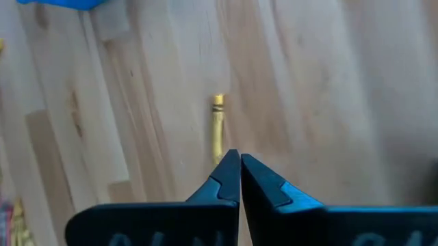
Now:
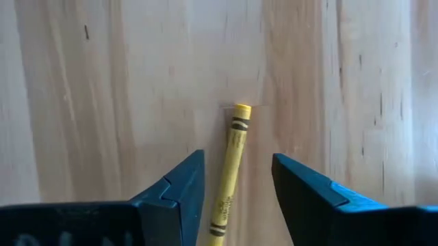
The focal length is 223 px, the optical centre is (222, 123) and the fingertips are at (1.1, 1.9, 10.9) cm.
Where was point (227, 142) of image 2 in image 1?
[213, 121]
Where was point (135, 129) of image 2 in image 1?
[162, 120]
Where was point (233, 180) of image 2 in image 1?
[219, 144]
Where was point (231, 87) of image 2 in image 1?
[209, 85]
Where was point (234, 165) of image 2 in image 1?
[218, 135]
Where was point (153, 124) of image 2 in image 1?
[171, 116]
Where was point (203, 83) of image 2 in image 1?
[193, 87]
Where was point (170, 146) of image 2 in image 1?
[181, 128]
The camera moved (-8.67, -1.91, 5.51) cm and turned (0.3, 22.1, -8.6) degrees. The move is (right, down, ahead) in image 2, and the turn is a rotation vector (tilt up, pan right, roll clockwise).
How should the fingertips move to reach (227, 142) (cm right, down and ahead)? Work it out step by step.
Match in image 1: (213, 121)
Lens distortion: small
With the camera's turn undone = (213, 121) rotated by (-0.3, -22.1, 8.6) degrees = (122, 114)
Disparity in x = 122 - 227 = -105 px
Pixels from centre = 122 - 222 = -100 px
Depth = (focal length * move right - pixels from centre * move ahead) / disparity = (223 * (-8.67) - (-100) * 5.51) / (-105) = (-1933.41 - (-551)) / (-105) = -1382.41 / (-105) = 13.2 cm
Right of the camera = (x - centre x) * depth / focal length = (227 - 222) * 13.2 / 223 = 0.3 cm
Down from the camera = (y - centre y) * depth / focal length = (142 - 123) * 13.2 / 223 = 1.1 cm
Offset = (right, down, depth) - fingertips = (0.3, 1.1, 13.2) - (1.1, 1.9, 10.9) = (-0.8, -0.8, 2.3) cm
Would closing now pinch that exact spot? no
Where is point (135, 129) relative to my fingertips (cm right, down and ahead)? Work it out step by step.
Match in image 1: (162, 120)
Lens distortion: small
With the camera's turn undone = (162, 120) rotated by (-0.3, -22.1, 8.6) degrees = (55, 102)
Disparity in x = 55 - 135 = -80 px
Pixels from centre = 55 - 222 = -167 px
Depth = (focal length * move right - pixels from centre * move ahead) / disparity = (223 * (-8.67) - (-167) * 5.51) / (-80) = (-1933.41 - (-920.17)) / (-80) = -1013.24 / (-80) = 12.7 cm
Right of the camera = (x - centre x) * depth / focal length = (135 - 222) * 12.7 / 223 = -5.0 cm
Down from the camera = (y - centre y) * depth / focal length = (129 - 123) * 12.7 / 223 = 0.3 cm
Offset = (right, down, depth) - fingertips = (-5.0, 0.3, 12.7) - (1.1, 1.9, 10.9) = (-6.1, -1.6, 1.8) cm
Would closing now pinch that exact spot? no
